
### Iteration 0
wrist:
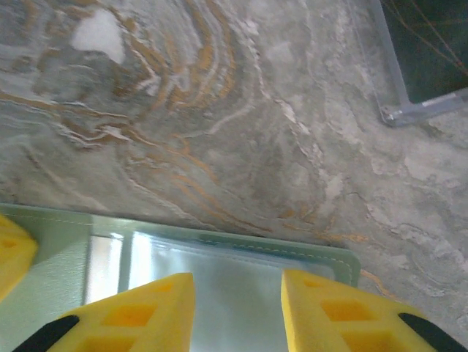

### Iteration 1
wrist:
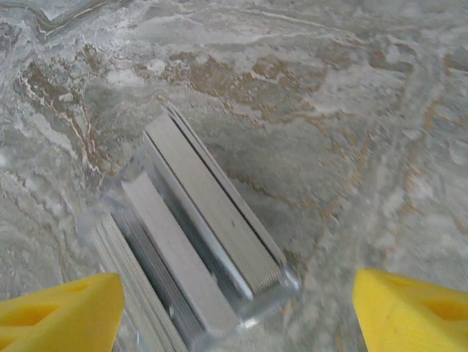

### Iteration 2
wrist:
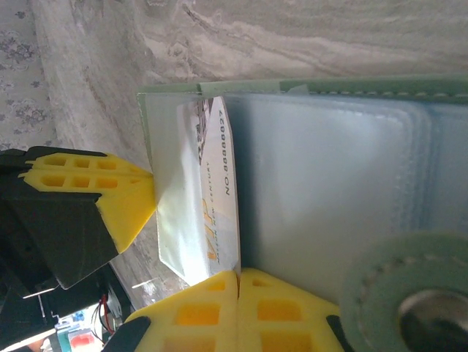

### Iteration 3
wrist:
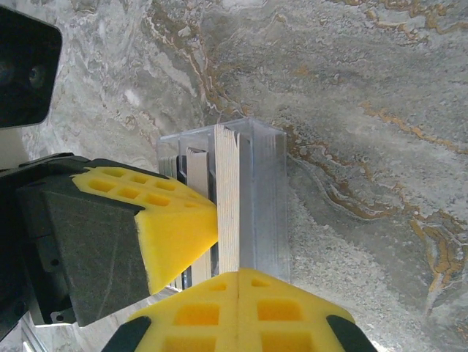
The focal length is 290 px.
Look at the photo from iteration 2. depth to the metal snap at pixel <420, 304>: 5.2 cm
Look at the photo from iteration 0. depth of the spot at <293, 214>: 10.6 cm
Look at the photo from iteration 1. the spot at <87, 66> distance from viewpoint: 24.8 cm
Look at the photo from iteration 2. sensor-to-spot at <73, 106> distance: 34.9 cm
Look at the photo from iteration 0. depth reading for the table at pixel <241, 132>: 10.6 cm
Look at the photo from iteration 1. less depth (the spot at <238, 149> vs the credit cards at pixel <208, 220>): the credit cards at pixel <208, 220>
